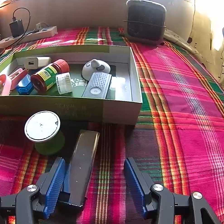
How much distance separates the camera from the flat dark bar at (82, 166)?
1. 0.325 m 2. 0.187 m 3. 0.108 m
3

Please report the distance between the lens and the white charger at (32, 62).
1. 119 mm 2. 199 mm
2

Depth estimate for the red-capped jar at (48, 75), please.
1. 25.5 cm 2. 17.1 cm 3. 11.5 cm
2

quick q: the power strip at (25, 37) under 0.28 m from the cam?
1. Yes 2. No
2

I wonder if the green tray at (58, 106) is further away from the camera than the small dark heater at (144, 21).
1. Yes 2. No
2

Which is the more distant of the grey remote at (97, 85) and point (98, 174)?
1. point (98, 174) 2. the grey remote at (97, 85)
2

